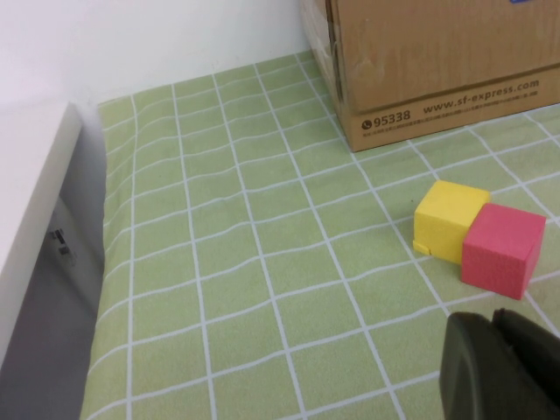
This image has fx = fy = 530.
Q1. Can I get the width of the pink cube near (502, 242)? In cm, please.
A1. Maybe 4.4 centimeters.

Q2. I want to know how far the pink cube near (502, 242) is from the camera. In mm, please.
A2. Maybe 305 millimeters.

